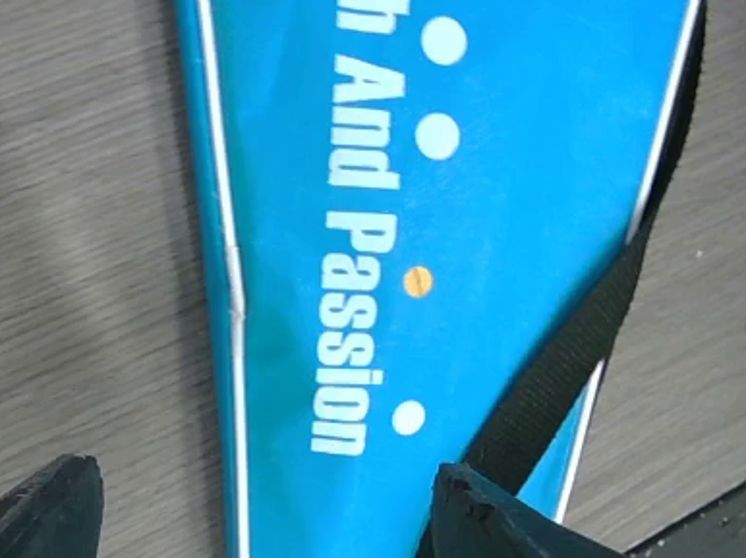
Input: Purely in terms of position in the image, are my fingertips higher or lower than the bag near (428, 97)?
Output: Lower
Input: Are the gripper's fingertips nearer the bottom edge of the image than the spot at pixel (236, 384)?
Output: Yes
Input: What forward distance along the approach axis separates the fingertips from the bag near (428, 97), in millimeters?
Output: 101 mm
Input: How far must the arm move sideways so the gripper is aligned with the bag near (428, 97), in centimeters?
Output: Right 4 cm
